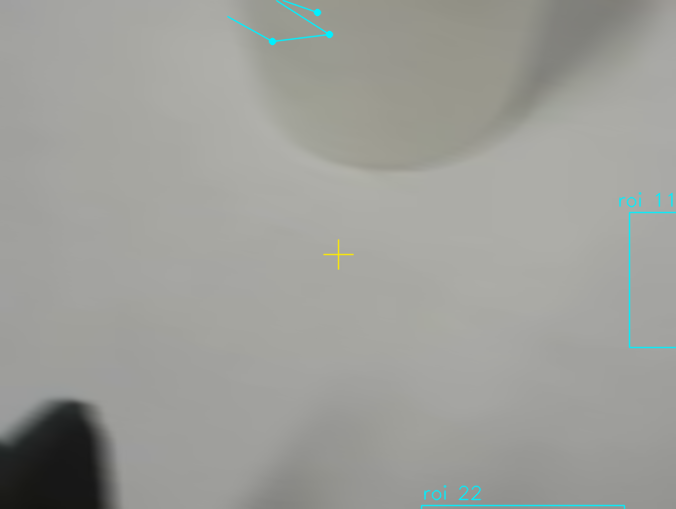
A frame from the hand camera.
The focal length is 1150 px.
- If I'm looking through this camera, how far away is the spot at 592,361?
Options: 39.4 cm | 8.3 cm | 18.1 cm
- 18.1 cm
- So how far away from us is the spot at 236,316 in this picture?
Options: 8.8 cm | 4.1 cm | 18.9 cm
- 18.9 cm
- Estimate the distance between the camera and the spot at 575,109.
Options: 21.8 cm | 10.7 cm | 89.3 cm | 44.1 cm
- 21.8 cm
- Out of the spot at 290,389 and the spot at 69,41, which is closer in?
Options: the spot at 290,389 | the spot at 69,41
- the spot at 290,389
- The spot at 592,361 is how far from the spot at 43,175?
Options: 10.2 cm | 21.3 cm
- 10.2 cm
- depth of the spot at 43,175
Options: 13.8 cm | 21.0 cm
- 21.0 cm
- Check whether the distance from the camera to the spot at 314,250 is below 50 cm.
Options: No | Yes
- Yes
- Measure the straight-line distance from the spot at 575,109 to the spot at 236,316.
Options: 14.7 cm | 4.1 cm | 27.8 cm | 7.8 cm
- 7.8 cm
